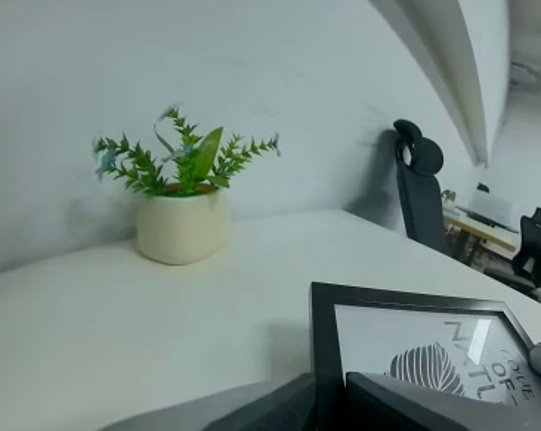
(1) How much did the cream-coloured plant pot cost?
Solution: The photo cannot show its price.
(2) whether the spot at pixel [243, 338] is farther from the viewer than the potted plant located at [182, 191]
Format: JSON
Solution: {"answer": false}
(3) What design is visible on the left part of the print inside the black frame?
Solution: A striped leaf.
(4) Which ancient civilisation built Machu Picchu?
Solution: The Inca civilisation.
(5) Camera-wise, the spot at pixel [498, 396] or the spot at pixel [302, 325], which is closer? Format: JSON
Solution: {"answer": "spot at pixel [498, 396]"}
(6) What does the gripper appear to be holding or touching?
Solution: A black-framed print.
